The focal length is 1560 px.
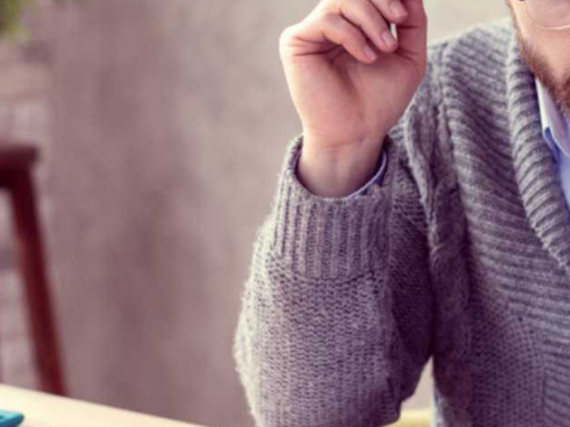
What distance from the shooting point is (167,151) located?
3.21 meters

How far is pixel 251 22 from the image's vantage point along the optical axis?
2973 millimetres

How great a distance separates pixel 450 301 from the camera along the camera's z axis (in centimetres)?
143

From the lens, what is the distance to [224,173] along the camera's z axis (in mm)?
3089

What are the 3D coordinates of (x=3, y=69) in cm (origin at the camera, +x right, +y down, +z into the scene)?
(-59, -30, 329)

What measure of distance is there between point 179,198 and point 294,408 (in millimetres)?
1917

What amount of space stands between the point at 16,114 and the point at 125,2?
1.12 ft

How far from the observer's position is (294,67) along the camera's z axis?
1323mm

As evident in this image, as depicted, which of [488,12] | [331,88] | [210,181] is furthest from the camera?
[210,181]

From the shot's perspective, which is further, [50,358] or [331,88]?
[50,358]

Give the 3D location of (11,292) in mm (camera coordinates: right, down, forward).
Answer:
(-577, 165, 3350)

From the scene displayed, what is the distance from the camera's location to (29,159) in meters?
2.81

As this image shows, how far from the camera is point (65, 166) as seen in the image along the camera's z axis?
11.2ft

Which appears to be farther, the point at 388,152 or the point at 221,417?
the point at 221,417

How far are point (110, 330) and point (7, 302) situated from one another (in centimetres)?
23

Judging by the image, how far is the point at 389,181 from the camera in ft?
4.27

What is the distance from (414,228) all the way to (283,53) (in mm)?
226

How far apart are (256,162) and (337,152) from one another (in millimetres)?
1711

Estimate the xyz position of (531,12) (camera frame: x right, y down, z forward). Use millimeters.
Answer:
(207, -169, 1296)

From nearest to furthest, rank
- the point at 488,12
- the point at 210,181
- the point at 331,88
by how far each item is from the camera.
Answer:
the point at 331,88, the point at 488,12, the point at 210,181

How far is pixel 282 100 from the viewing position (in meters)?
2.92

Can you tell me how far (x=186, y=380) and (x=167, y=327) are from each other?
119 millimetres

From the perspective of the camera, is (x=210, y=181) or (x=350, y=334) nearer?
(x=350, y=334)
